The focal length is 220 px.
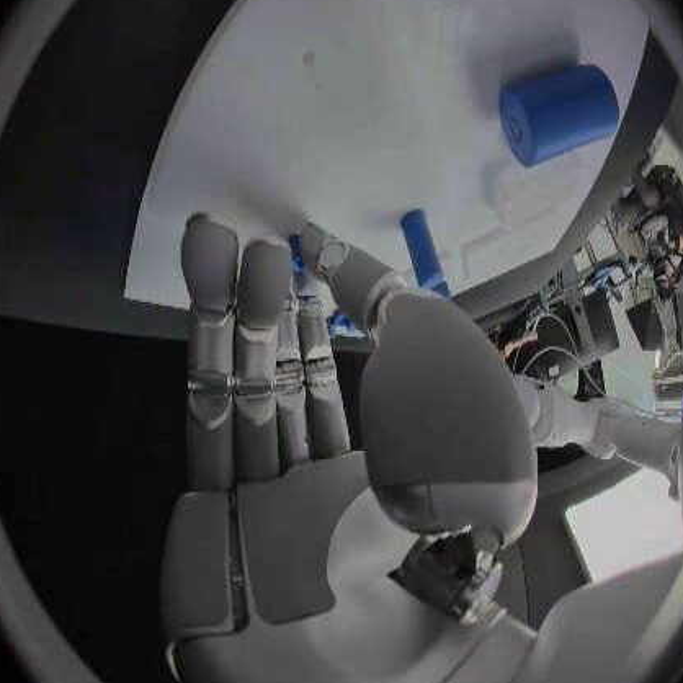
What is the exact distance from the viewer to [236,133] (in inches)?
2.61

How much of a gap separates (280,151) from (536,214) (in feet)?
0.77

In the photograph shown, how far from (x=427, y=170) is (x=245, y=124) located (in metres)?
0.10

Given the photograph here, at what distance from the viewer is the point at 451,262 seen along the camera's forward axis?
223mm

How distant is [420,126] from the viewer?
0.08 metres

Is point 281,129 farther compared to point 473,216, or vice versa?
point 473,216

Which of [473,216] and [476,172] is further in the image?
[473,216]

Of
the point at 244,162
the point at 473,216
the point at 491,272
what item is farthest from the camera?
the point at 491,272

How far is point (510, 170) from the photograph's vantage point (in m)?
0.11

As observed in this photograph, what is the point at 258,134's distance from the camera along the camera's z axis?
7.0 centimetres

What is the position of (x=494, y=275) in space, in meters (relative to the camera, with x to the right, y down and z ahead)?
(0.248, -0.084, 0.297)

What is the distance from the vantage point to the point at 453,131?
85 millimetres

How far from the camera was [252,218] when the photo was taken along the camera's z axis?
110 mm

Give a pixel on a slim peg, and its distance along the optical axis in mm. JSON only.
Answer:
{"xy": [424, 249], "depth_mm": 118}

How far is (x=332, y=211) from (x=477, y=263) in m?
0.21

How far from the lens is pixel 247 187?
0.300 feet

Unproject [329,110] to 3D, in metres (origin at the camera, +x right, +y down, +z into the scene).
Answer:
(-0.006, -0.076, 0.070)

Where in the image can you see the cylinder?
[559,110]

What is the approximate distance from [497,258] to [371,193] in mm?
223
